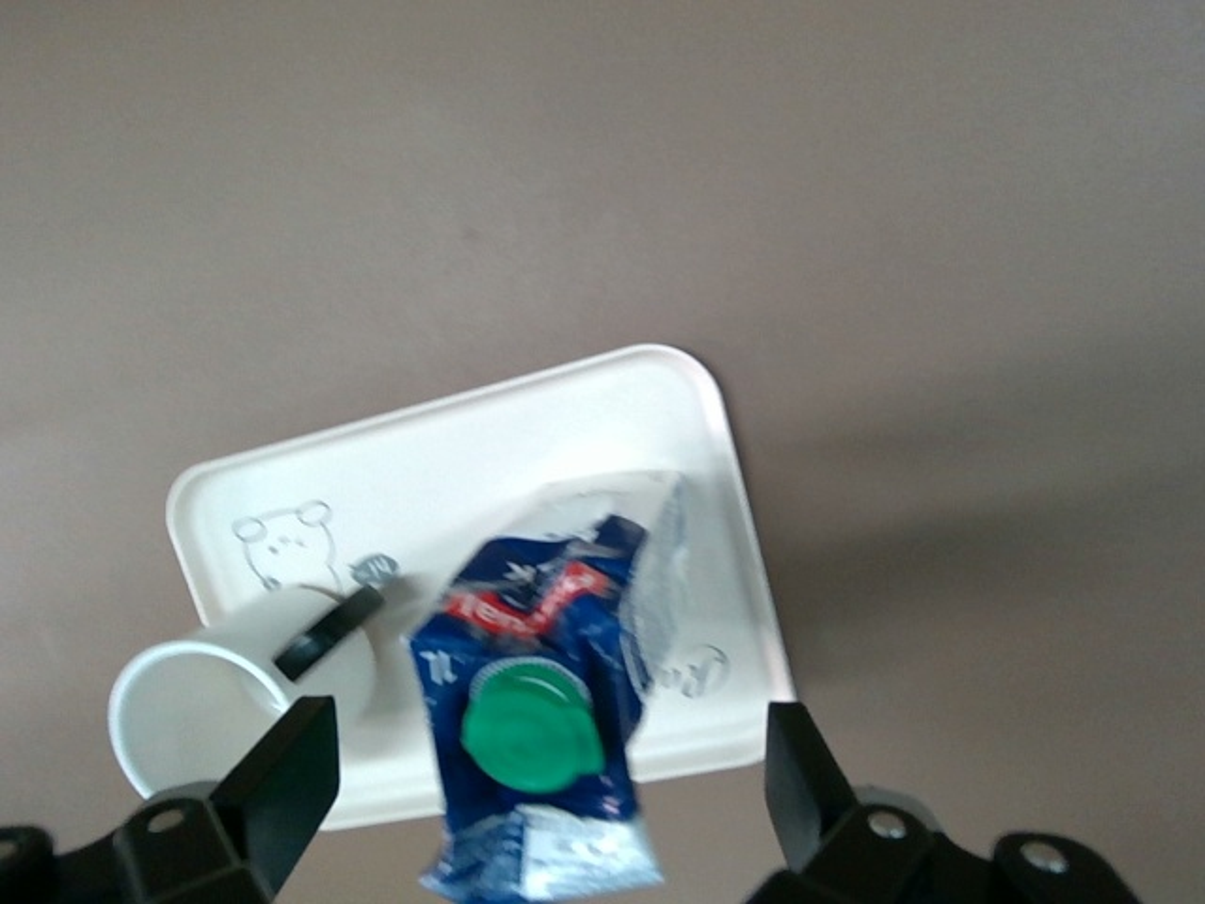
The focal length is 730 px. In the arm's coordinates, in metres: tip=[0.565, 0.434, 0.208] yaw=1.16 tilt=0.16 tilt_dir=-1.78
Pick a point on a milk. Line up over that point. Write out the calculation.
Milk: pixel (546, 735)
Going straight down, the gripper lands at: (569, 695)
Offset right in the image ~ -0.006 m
Offset up in the image ~ -0.009 m
Image right, in the arm's axes = (cos(yaw), sin(yaw)) = (cos(1.16), sin(1.16)) = (0.399, 0.917)
Image up, in the arm's axes = (-sin(yaw), cos(yaw)) = (-0.917, 0.399)
Move = offset right * image right + offset up * image up = -0.006 * (0.399, 0.917) + (-0.009) * (-0.917, 0.399) = (0.006, -0.009) m
Goal = tip + move = (0.565, 0.434) + (0.006, -0.009) = (0.571, 0.425) m
Distance to move = sqrt(0.006**2 + (-0.009)**2) = 0.011 m
Lined up already (within 0.02 m)? 0.011 < 0.02, so yes
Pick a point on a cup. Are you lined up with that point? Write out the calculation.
Cup: pixel (179, 716)
Going straight down, the gripper lands at: (569, 695)
Offset right in the image ~ -0.228 m
Offset up in the image ~ -0.097 m
Image right, in the arm's axes = (cos(yaw), sin(yaw)) = (cos(1.16), sin(1.16)) = (0.399, 0.917)
Image up, in the arm's axes = (-sin(yaw), cos(yaw)) = (-0.917, 0.399)
Move = offset right * image right + offset up * image up = -0.228 * (0.399, 0.917) + (-0.097) * (-0.917, 0.399) = (-0.002, -0.248) m
Goal = tip + move = (0.565, 0.434) + (-0.002, -0.248) = (0.563, 0.186) m
Distance to move = sqrt((-0.002)**2 + (-0.248)**2) = 0.248 m
Lined up (within 0.02 m)? 0.248 >= 0.02, so no
